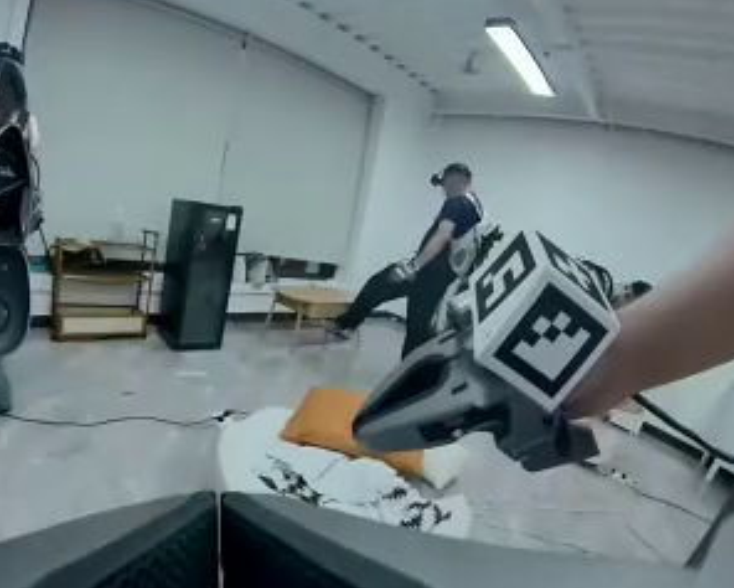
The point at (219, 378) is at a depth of 220 centimeters.
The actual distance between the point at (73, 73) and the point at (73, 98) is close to 19 centimeters.
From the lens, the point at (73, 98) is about 191 centimeters away.
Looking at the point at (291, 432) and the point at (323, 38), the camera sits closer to the point at (291, 432).
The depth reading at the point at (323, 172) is 401 centimeters.
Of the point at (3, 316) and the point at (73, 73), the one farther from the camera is the point at (73, 73).
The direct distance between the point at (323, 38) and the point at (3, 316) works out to 367 centimeters.
